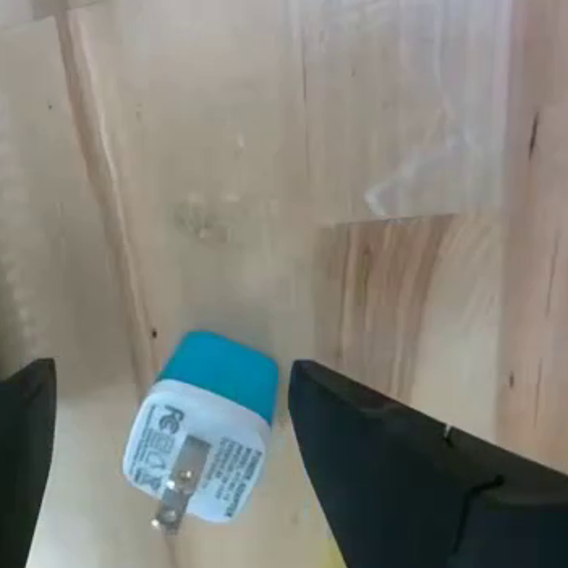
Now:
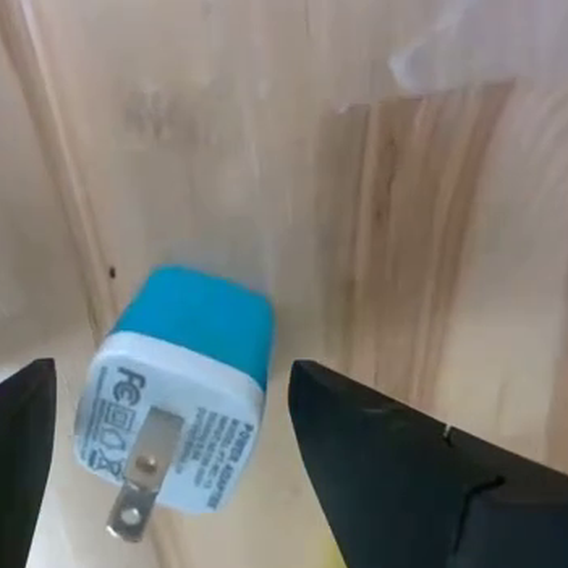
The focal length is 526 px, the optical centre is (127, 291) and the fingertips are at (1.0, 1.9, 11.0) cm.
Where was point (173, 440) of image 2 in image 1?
[203, 461]
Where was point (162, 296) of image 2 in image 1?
[195, 353]
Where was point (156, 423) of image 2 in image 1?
[190, 447]
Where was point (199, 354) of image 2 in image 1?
[223, 397]
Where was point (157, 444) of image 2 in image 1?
[190, 463]
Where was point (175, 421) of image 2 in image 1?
[204, 446]
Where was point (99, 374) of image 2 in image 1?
[149, 410]
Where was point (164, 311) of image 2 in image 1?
[196, 364]
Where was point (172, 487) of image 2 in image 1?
[198, 499]
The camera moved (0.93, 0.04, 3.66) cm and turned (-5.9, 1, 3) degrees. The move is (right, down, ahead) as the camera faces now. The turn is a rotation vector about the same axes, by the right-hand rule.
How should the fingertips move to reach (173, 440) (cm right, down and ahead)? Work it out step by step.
Match in image 1: (203, 461)
Lens distortion: small
Without the rotation = (203, 461) rotated by (5.9, -1, -3) degrees = (199, 399)
Parallax in y = 399 - 440 = -41 px
Pixels from centre = 399 - 291 = 108 px
Depth = (focal length * move down - pixels from centre * move ahead) / parallax = (526 * 0.04 - 108 * 3.66) / (-41) = (21.04 - 395.28) / (-41) = -374.24 / (-41) = 9.1 cm
Right of the camera = (x - centre x) * depth / focal length = (173 - 127) * 9.1 / 526 = 0.8 cm
Down from the camera = (y - centre y) * depth / focal length = (440 - 291) * 9.1 / 526 = 2.6 cm
Offset = (right, down, depth) - fingertips = (0.8, 2.6, 9.1) - (1.0, 1.9, 11.0) = (-0.2, 0.7, -1.9) cm
Between the fingers? yes
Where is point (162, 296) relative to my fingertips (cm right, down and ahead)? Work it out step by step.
Match in image 1: (195, 353)
Lens distortion: small
Without the rotation = (195, 353) rotated by (5.9, -1, -3) degrees = (187, 295)
Parallax in x = 187 - 162 = 25 px
Pixels from centre = 187 - 127 = 60 px
Depth = (focal length * move right - pixels from centre * move ahead) / parallax = (526 * 0.93 - 60 * 3.66) / 25 = (489.18 - 219.6) / 25 = 269.58 / 25 = 10.8 cm
Right of the camera = (x - centre x) * depth / focal length = (162 - 127) * 10.8 / 526 = 0.7 cm
Down from the camera = (y - centre y) * depth / focal length = (296 - 291) * 10.8 / 526 = 0.1 cm
Offset = (right, down, depth) - fingertips = (0.7, 0.1, 10.8) - (1.0, 1.9, 11.0) = (-0.3, -1.8, -0.2) cm
Between the fingers? maybe
